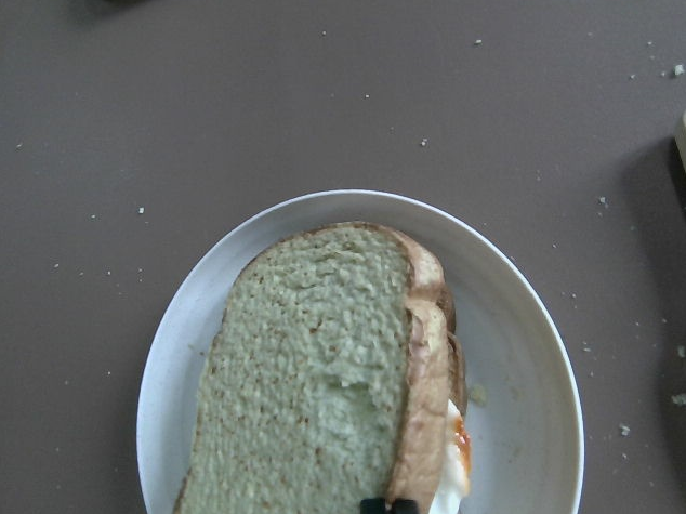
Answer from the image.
[request] From the camera's point of view, which is nearer: point (165, 66) or point (364, 136)?
[reply] Point (364, 136)
[request] Can you tell how far point (146, 444) is from the camera?
[reply] ~25 cm
[request] I'm checking: point (205, 39) further than 20 cm from the camera?
[reply] Yes
[request] Point (174, 268) is it farther from camera than point (106, 97)?
[reply] No
